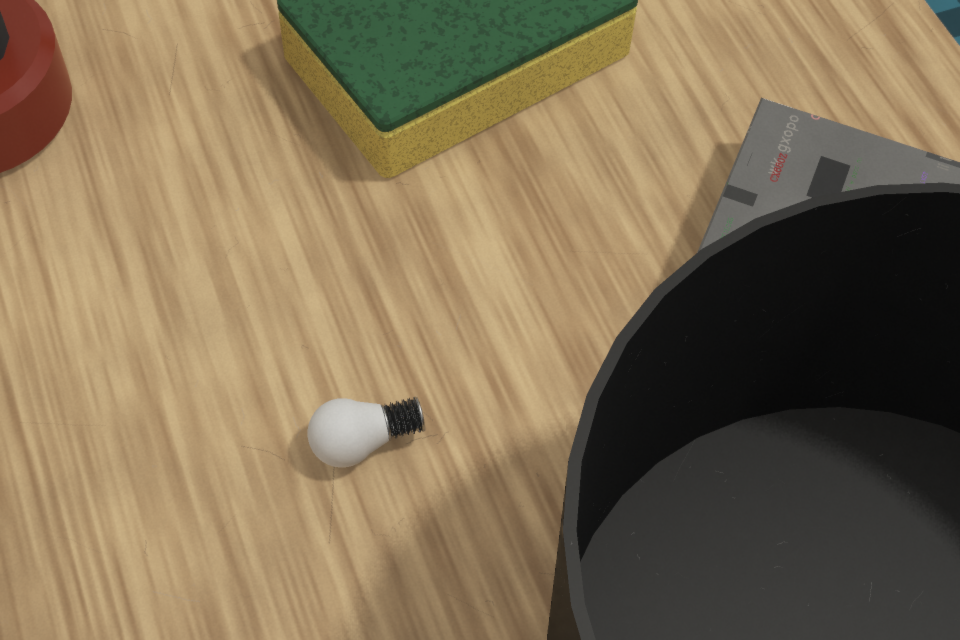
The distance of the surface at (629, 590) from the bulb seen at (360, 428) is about 9 cm.
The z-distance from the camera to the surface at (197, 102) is 52 cm.
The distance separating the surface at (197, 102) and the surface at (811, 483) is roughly 26 cm.
